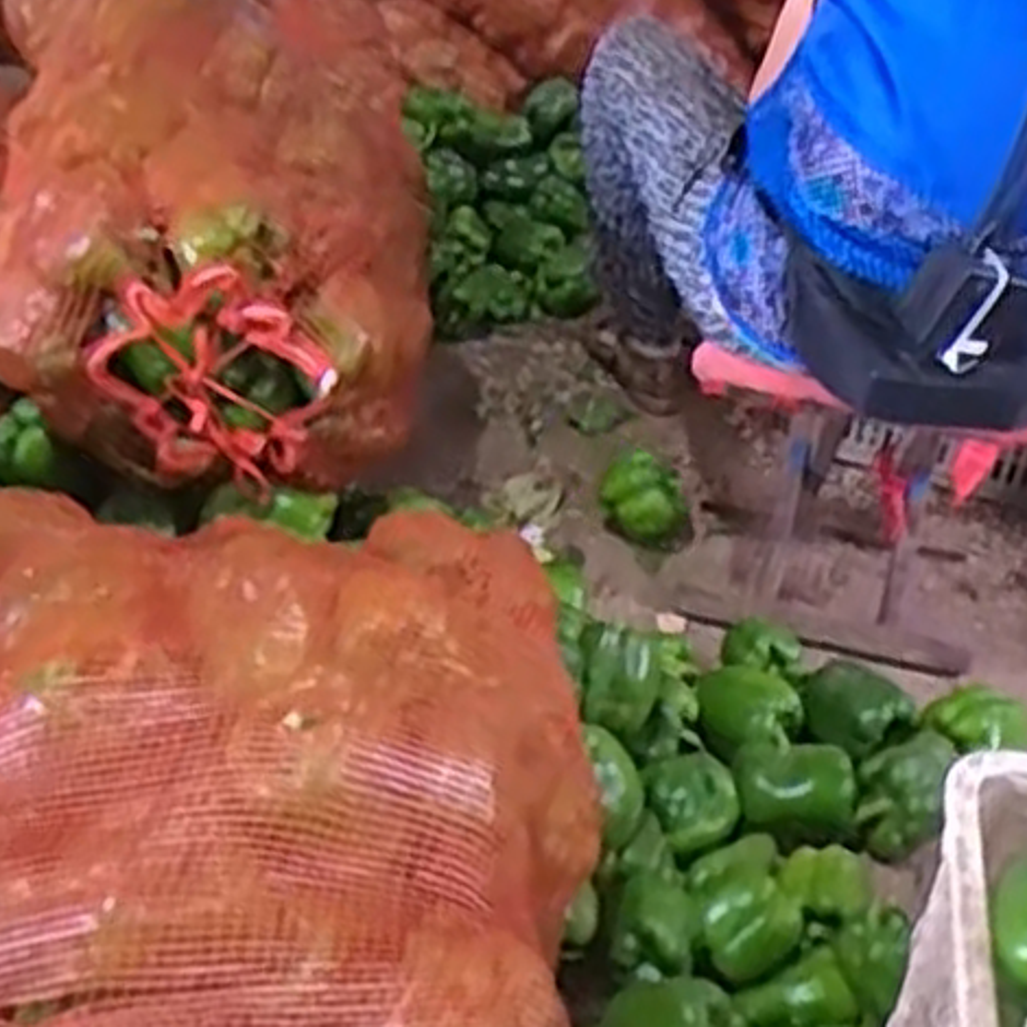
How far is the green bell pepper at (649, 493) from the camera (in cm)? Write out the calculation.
Edge pixels: (643, 449), (643, 548)
True span ≈ 10.3 cm
Span in the image = 548 − 449 = 99 px
Focal length ≈ 1450 px
Distance = focal length × true span / span in the image = 1450 × 10.3 / 99 = 150.9 cm
